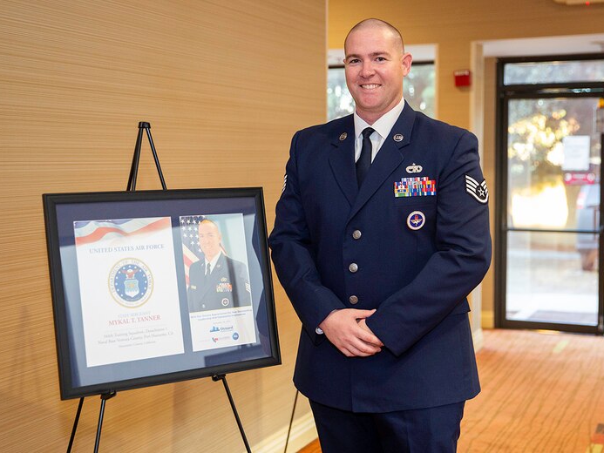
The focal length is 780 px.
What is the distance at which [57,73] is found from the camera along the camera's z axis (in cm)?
250

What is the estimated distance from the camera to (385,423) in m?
2.14

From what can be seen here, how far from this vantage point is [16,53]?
7.66 ft

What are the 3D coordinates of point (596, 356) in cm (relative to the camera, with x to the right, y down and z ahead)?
(241, 106, 638)

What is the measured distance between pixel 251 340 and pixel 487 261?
2.50 feet

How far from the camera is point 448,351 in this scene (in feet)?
7.00

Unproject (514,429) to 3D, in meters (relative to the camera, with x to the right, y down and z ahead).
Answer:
(1.25, 1.19, 4.57)

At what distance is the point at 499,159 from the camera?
7.35 m

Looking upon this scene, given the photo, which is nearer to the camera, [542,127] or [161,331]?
[161,331]

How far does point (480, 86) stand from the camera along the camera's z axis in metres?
6.52

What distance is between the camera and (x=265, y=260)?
2.47m

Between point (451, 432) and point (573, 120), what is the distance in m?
5.64

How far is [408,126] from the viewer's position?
2.19 meters

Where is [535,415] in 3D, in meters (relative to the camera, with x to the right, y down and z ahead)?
(1.45, 1.17, 4.85)

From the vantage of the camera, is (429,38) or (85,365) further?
(429,38)

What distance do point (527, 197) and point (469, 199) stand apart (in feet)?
18.2

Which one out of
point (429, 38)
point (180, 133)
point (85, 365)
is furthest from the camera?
point (429, 38)

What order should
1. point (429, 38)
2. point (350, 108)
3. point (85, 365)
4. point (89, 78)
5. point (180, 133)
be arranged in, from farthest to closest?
1. point (350, 108)
2. point (429, 38)
3. point (180, 133)
4. point (89, 78)
5. point (85, 365)

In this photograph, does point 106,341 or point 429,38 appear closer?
point 106,341

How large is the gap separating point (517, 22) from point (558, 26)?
0.32 metres

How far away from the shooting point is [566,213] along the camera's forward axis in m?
7.22

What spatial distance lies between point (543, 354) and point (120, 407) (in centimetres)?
459

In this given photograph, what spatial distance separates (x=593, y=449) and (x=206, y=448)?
2175 mm
